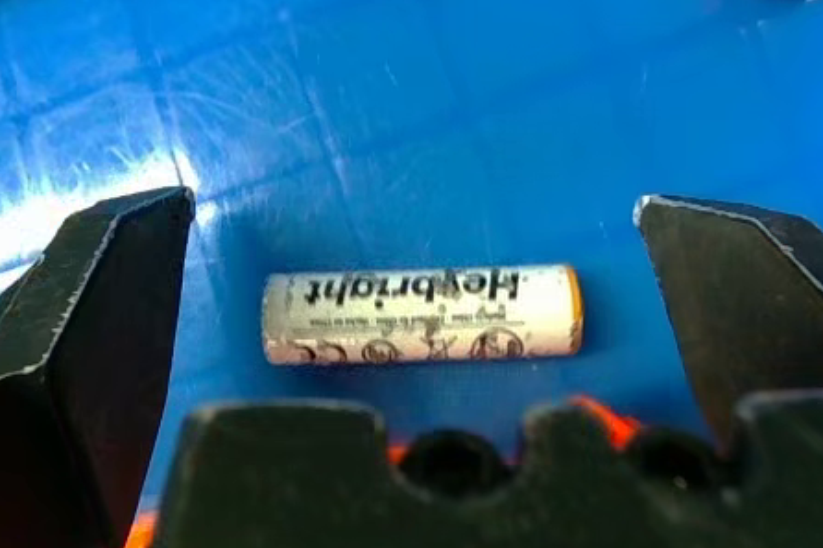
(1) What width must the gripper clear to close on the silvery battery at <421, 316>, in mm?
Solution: 13
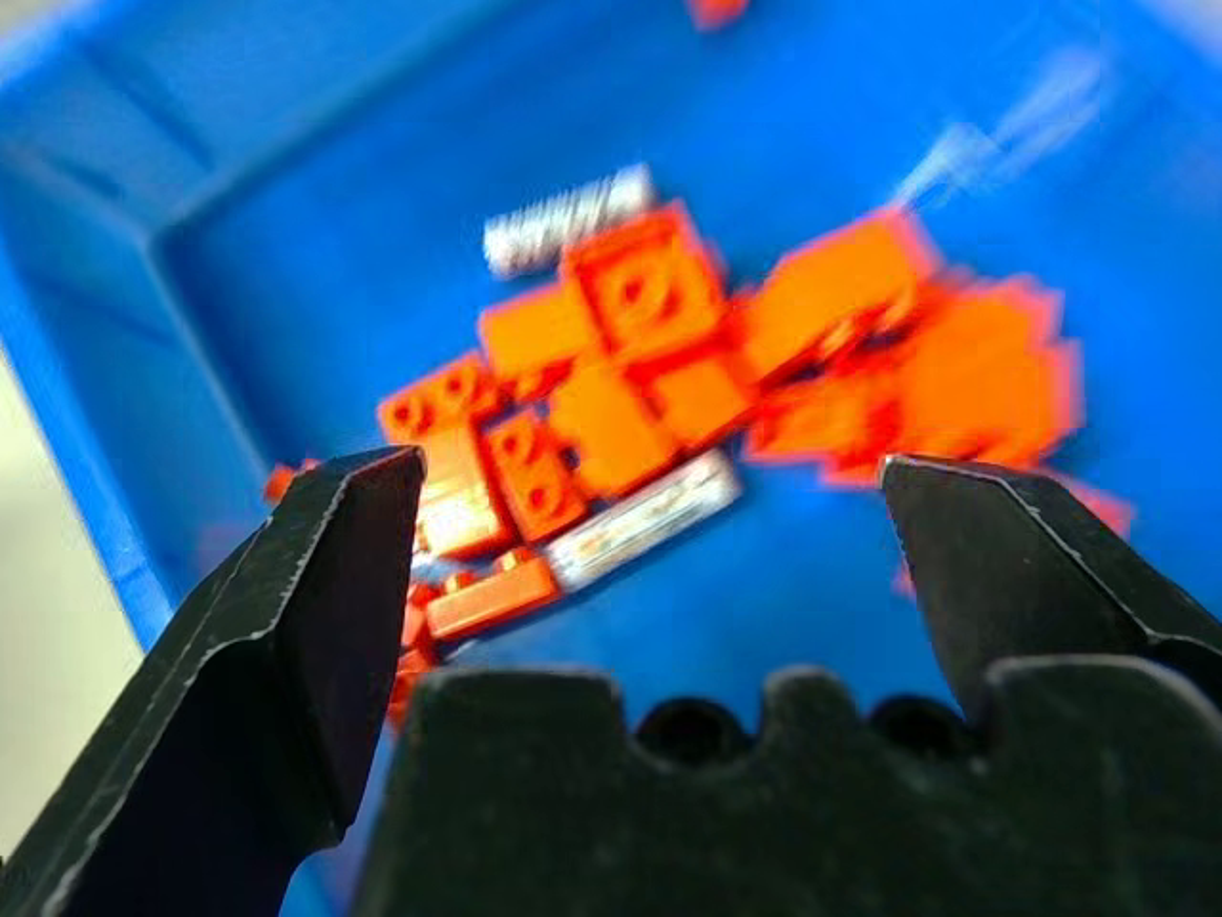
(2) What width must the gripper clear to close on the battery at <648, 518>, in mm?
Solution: 13
